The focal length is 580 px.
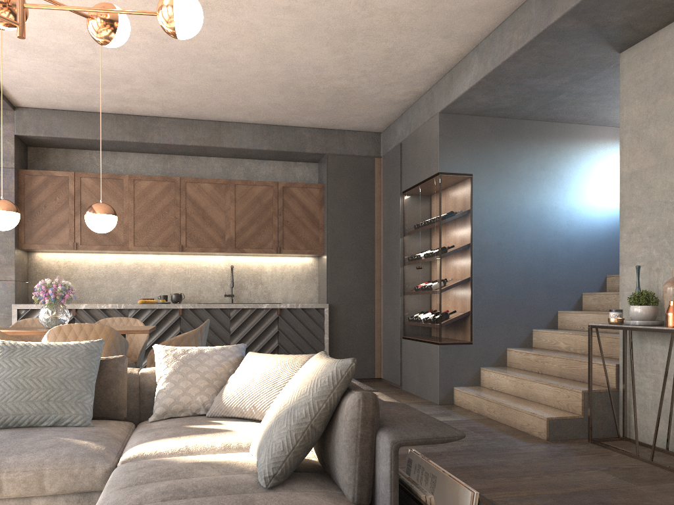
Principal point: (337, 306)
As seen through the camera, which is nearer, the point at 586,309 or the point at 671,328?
the point at 671,328

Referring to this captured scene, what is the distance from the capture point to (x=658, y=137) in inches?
151

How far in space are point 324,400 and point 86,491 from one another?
1141 millimetres

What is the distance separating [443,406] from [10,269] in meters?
4.70

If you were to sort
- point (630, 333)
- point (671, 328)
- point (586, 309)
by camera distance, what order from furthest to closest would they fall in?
point (586, 309)
point (630, 333)
point (671, 328)

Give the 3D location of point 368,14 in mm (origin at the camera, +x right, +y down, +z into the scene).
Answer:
(231, -2112, 4205)

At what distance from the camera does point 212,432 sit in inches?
103

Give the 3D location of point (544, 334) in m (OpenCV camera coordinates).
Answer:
(1.97, 0.27, 5.53)

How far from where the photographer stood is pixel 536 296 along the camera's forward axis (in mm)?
5716

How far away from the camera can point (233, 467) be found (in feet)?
6.77

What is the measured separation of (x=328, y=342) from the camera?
22.8 feet

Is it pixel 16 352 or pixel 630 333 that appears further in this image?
pixel 630 333

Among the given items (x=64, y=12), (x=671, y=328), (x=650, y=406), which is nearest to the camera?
(x=671, y=328)

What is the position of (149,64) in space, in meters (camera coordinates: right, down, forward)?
(-1.64, -2.11, 5.08)

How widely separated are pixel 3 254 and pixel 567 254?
5.83 meters

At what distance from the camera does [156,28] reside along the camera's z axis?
14.5 ft

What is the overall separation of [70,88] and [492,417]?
16.4 feet

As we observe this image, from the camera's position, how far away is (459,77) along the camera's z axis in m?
5.03

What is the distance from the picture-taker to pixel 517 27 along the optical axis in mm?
4130

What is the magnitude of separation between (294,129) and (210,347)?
431 centimetres

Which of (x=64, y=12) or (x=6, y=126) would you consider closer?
(x=64, y=12)

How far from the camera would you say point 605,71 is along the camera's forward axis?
4495 millimetres

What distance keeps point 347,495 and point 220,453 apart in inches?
32.6
